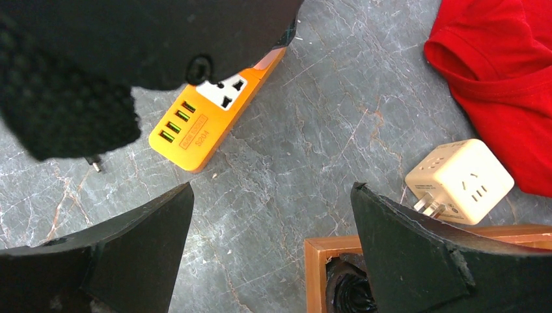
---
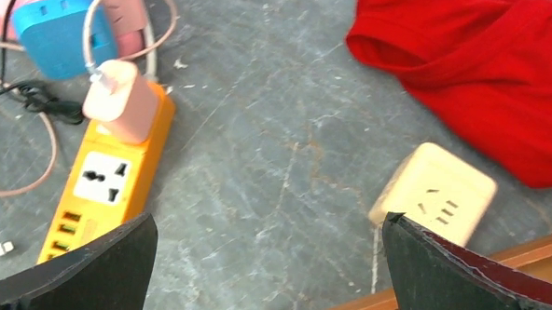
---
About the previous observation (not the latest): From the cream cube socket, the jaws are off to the left as seen in the photo.
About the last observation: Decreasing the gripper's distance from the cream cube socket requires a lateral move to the right.
